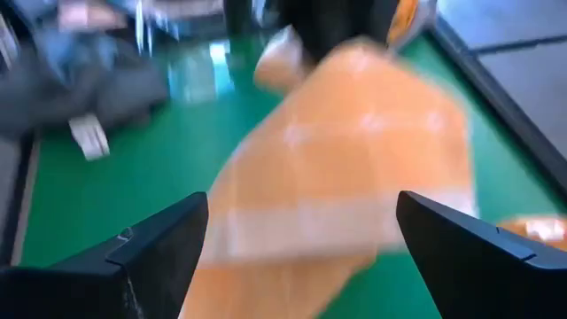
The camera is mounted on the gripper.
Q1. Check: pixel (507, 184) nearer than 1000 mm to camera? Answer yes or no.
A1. yes

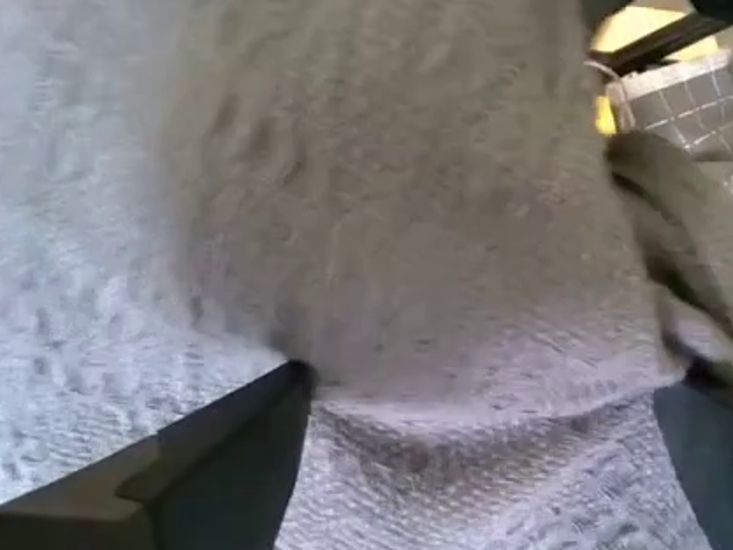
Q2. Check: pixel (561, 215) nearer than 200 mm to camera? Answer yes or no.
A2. yes

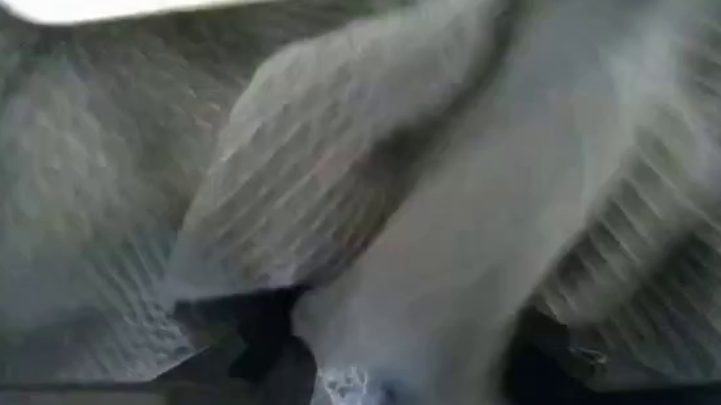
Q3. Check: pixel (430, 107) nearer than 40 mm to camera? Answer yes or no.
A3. no

